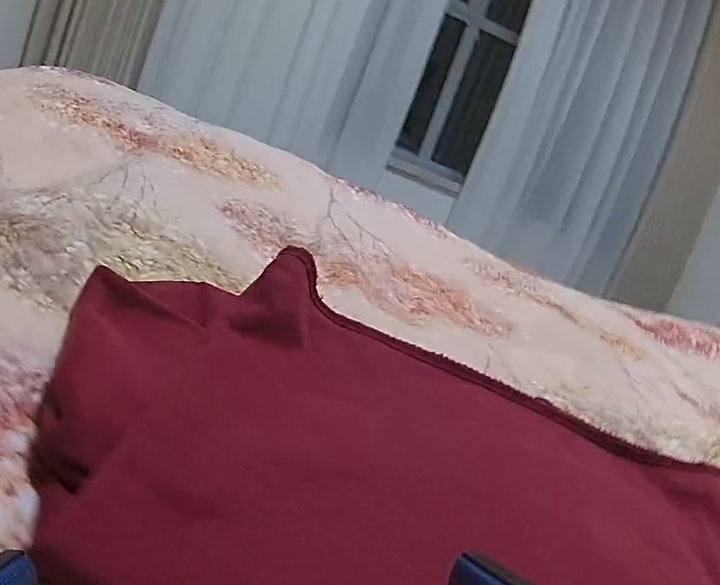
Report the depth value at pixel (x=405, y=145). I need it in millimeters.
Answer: About 3426 millimeters.
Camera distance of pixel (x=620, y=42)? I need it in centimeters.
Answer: About 274.4 centimeters.
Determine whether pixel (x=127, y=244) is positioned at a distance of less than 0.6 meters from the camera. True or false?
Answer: True.
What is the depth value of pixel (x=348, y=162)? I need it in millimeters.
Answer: About 2825 millimeters.
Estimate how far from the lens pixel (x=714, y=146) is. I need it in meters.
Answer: About 2.867 meters.
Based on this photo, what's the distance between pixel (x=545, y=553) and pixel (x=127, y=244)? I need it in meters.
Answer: About 0.307 meters.
